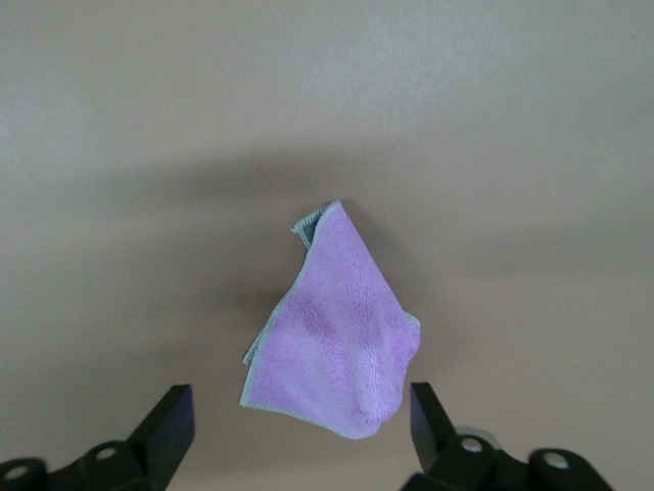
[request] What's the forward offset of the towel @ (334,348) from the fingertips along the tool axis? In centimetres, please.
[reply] approx. 13.4cm
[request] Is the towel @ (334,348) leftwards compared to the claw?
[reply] no
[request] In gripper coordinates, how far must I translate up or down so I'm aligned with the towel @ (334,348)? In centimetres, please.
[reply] down: 3.3cm
